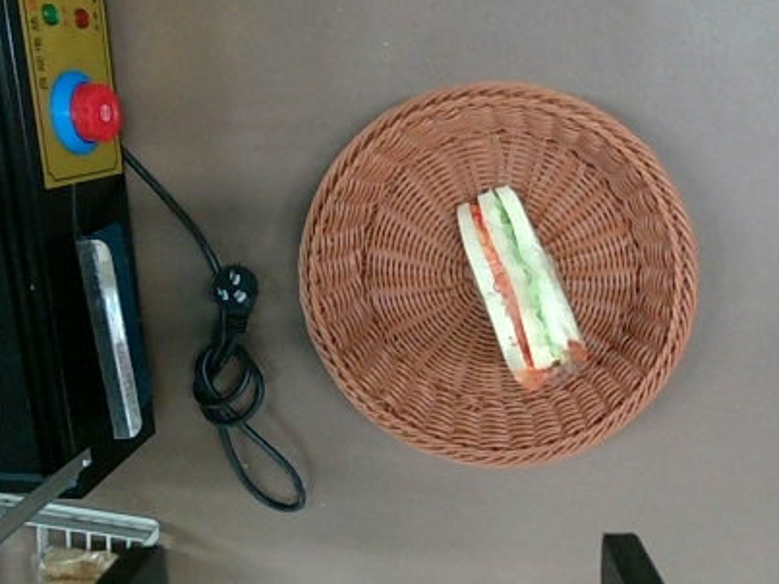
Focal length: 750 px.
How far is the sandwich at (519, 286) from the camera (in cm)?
52.6
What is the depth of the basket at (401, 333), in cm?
55.4
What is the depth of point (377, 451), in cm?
65.8
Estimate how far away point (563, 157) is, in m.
0.567
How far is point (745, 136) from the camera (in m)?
0.567
